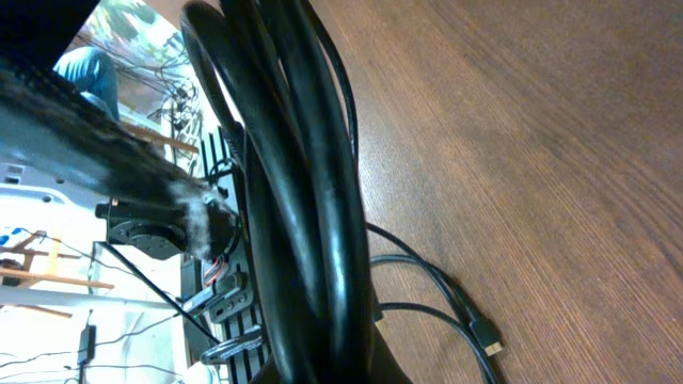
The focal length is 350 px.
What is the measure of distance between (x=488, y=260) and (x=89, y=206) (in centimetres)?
34.1

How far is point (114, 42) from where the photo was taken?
7.387 feet

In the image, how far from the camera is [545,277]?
263 millimetres

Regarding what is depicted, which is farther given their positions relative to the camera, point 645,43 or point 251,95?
point 645,43

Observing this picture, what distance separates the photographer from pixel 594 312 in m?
0.241

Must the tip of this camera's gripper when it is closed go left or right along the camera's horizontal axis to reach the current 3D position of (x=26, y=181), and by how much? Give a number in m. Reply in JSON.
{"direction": "left", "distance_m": 0.246}

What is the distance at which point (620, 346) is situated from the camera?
22.8 centimetres

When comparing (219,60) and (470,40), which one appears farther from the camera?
(470,40)

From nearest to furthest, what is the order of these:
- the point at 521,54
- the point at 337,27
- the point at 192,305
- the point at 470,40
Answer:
1. the point at 521,54
2. the point at 470,40
3. the point at 192,305
4. the point at 337,27

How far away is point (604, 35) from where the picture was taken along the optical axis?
11.91 inches

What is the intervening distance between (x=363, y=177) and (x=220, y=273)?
202 millimetres

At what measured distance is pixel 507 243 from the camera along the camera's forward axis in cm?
28.6

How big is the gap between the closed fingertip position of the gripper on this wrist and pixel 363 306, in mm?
41

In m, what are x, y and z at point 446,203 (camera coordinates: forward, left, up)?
(0.325, -0.101, -0.011)

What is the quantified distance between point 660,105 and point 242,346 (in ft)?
1.392

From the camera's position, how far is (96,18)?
2.172 metres

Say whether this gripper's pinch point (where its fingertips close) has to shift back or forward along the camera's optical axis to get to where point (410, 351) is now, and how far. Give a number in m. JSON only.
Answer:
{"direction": "forward", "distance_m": 0.201}

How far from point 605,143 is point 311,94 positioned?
30.6 cm

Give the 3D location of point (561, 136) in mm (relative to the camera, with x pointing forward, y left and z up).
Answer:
(292, -190, 47)

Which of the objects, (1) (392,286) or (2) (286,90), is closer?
(2) (286,90)

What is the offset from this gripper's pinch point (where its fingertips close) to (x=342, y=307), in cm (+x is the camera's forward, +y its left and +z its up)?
(-3.9, -0.1, 1.6)

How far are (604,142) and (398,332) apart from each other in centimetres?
23.1

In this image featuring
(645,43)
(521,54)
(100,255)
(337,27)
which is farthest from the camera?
(100,255)

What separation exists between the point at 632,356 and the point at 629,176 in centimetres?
12.7

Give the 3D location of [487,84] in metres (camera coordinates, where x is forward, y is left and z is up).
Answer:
(0.345, -0.149, 0.107)

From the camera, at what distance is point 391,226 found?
1.137 feet

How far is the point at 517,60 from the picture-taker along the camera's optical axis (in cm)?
33.7
